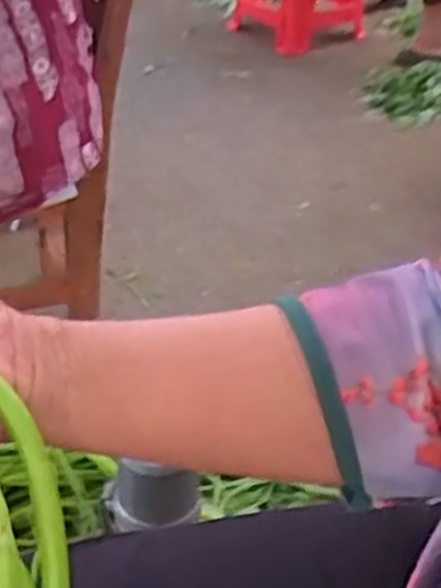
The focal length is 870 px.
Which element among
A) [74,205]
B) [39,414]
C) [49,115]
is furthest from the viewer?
[74,205]

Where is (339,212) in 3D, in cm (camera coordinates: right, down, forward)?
(22.2, -15.2, 165.4)

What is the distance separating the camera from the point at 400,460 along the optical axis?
365 millimetres

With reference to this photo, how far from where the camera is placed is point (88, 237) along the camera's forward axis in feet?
3.609

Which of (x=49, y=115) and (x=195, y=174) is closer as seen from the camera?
(x=49, y=115)

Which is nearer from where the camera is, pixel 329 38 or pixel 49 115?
pixel 49 115

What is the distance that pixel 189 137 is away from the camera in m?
1.807

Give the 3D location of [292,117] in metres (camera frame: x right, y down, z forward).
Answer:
(0.162, -0.397, 1.995)

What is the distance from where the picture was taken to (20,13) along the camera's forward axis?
88.2cm

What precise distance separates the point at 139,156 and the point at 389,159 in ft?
1.728

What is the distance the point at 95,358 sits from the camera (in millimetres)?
363

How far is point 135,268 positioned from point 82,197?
36.9 cm

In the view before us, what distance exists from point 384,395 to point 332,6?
2.263 meters

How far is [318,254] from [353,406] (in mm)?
1202

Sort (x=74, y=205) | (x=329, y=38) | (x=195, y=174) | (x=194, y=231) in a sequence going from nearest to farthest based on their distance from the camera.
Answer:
(x=74, y=205) → (x=194, y=231) → (x=195, y=174) → (x=329, y=38)

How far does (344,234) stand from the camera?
159.7 cm

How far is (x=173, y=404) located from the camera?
359 mm

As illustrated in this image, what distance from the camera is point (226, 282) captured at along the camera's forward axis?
1.429 meters

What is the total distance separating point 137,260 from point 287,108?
76.5 centimetres

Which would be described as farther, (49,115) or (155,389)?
(49,115)

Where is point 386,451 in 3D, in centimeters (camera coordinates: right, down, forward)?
(6.9, 6.6, 36.4)

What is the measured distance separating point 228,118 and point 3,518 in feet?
5.608

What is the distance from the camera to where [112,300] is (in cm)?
131.9
